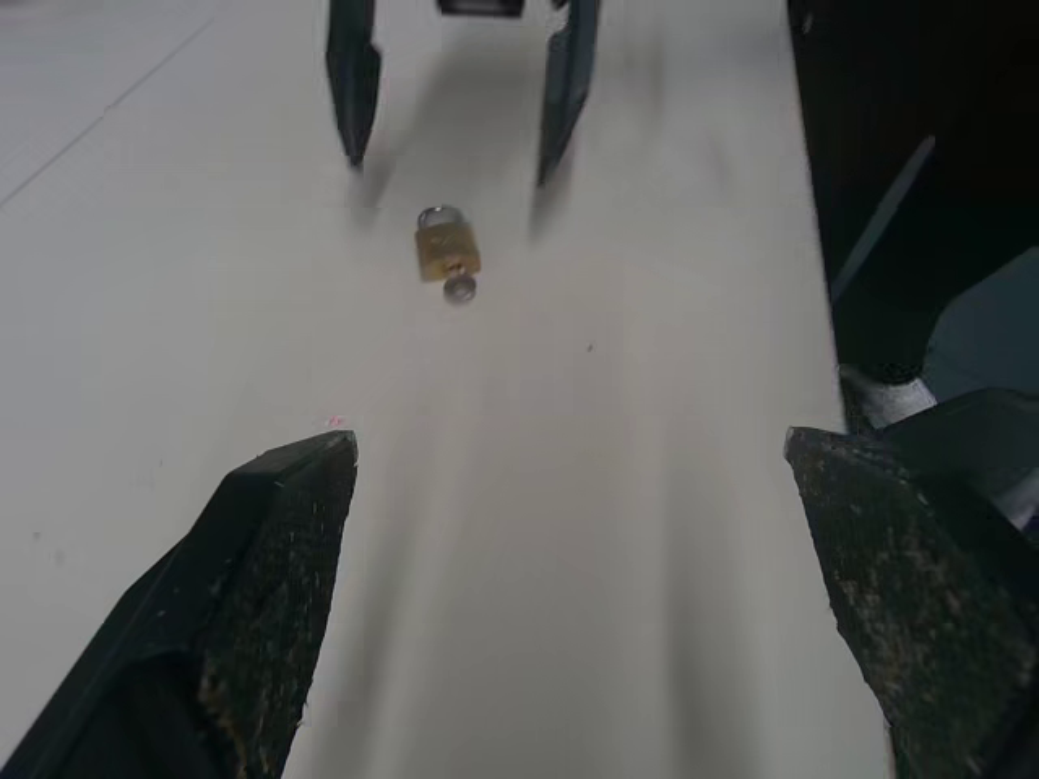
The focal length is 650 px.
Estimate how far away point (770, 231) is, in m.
0.260
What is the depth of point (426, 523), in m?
0.189
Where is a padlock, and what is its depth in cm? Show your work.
Pixel: (448, 250)
Edges: (416, 247), (474, 237)
Apparent size = √((474 - 416)² + (247 - 237)²) = 59 px
Actual size ≈ 2.3 cm
Distance = focal length · actual size / apparent size = 650 · 2.3 / 59 = 25.3 cm
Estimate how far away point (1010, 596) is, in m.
0.059
